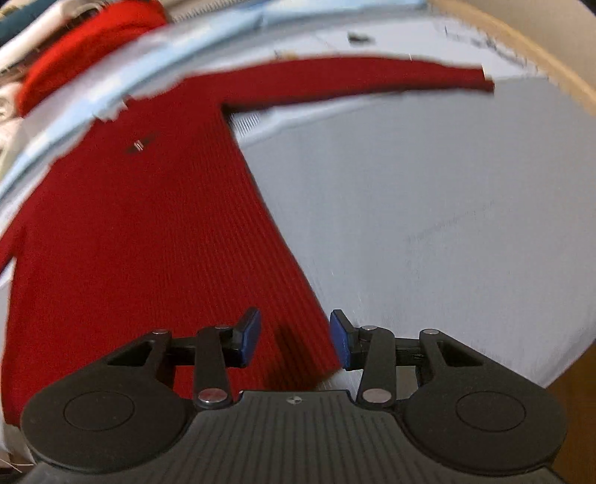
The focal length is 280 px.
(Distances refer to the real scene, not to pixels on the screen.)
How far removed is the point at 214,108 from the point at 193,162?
0.107 metres

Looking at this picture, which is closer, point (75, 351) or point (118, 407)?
point (118, 407)

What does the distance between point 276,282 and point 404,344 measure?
144mm

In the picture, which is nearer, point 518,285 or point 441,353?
point 441,353

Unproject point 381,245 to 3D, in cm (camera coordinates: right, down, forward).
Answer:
(7.1, -0.4, 22.3)

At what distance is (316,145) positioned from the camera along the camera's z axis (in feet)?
0.949

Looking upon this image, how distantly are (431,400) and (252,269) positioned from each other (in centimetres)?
19.0

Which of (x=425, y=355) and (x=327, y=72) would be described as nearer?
(x=425, y=355)

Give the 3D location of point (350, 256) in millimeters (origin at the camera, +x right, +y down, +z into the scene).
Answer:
(44, 5, 224)

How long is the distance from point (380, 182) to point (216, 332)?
0.700ft

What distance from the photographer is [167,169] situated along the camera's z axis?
1.002 ft

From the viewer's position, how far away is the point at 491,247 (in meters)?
0.202

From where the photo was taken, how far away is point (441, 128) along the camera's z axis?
10.78 inches

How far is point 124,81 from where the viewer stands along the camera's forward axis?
529 millimetres

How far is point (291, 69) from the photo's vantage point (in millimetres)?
366

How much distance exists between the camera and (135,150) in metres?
0.345

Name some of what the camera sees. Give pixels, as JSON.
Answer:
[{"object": "folded red blanket", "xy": [86, 48]}]

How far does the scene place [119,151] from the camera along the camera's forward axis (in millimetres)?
357
